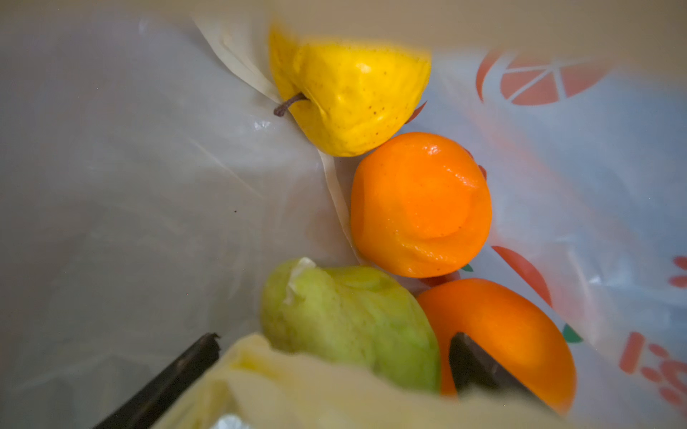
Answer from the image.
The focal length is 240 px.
Query: After a quarter turn clockwise of the image, which of the yellow fruit at (352, 96) or the green fruit at (345, 319) lies closer to the right edge?
Result: the yellow fruit
Query: If y counts upward from the bottom of the image, does max(y of the green fruit at (345, 319), y of the yellow fruit at (352, 96)) equal the y of the green fruit at (345, 319)?
Result: no
